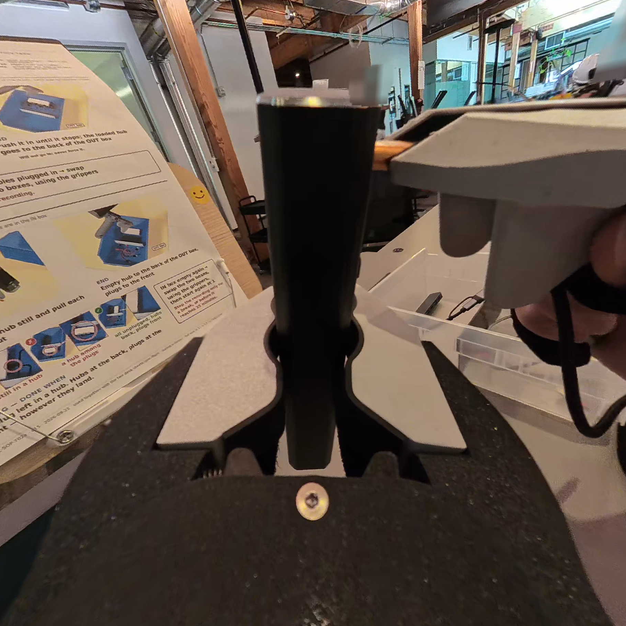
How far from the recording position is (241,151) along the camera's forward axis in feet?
15.861

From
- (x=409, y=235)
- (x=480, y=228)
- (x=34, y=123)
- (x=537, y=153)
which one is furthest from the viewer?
(x=409, y=235)

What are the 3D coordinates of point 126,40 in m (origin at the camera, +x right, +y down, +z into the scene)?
(-2.014, -2.961, 2.960)

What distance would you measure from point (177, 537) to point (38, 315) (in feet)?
1.058

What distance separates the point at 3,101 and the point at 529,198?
0.460m

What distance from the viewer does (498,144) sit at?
0.064 m

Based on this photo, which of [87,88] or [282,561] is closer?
[282,561]

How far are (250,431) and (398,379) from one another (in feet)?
0.138

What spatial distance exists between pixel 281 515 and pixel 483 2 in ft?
24.670

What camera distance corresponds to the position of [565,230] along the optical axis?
0.076 metres

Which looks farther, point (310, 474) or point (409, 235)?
point (409, 235)

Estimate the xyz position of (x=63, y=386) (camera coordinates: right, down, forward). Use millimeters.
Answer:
(-237, 69, 267)

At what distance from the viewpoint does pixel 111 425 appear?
6.6 centimetres

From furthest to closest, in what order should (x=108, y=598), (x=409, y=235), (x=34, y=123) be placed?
(x=409, y=235) → (x=34, y=123) → (x=108, y=598)

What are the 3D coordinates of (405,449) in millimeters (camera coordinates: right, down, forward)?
(21, 31, 63)

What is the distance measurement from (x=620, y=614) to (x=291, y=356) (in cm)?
30.5

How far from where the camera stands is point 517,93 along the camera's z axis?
185.91 inches

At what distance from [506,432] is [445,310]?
497mm

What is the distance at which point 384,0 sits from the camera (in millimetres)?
4327

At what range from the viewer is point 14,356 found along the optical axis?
9.91 inches

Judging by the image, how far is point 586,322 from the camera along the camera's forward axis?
112 mm

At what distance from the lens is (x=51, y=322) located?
0.879 ft
